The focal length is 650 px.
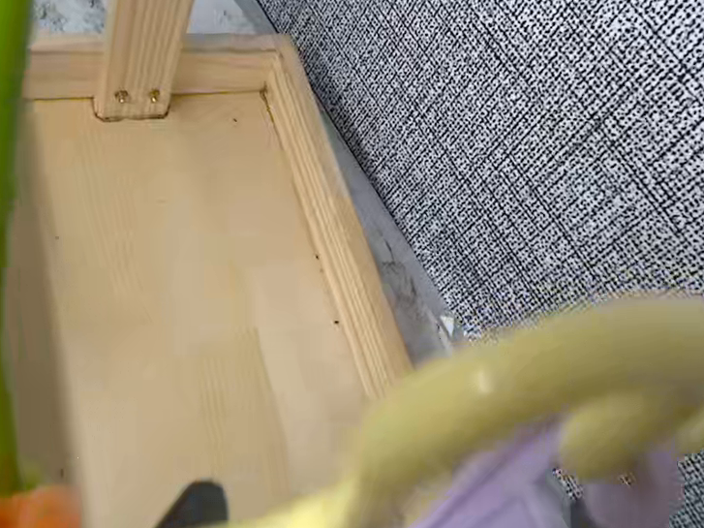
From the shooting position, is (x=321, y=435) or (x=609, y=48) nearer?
(x=609, y=48)

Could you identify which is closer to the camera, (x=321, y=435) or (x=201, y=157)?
(x=321, y=435)

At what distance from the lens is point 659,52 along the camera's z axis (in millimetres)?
321

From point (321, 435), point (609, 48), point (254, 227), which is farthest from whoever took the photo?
point (254, 227)

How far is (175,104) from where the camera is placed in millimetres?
481

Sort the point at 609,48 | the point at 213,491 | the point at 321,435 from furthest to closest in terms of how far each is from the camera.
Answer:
the point at 321,435
the point at 609,48
the point at 213,491

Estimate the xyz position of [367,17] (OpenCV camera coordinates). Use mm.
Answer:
(13, -185, 498)

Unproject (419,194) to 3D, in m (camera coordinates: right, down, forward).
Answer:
(0.055, -0.054, 0.509)

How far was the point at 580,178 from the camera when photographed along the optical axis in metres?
0.390

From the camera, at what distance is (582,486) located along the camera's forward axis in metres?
0.090

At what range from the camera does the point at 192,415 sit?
1.325 ft

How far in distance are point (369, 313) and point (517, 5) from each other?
20.6 cm

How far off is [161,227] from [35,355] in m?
0.102

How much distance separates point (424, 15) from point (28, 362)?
32.3 centimetres

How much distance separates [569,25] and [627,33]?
0.038 meters

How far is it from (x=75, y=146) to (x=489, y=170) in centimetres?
28.0

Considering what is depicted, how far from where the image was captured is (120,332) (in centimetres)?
40.9

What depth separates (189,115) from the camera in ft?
1.583

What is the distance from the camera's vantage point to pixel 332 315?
45.6cm

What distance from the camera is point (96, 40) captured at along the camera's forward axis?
42.9 centimetres

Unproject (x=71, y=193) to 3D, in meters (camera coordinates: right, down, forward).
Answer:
(-0.179, -0.046, 0.432)

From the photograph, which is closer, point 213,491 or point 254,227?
point 213,491

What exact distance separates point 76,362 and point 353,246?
6.87 inches
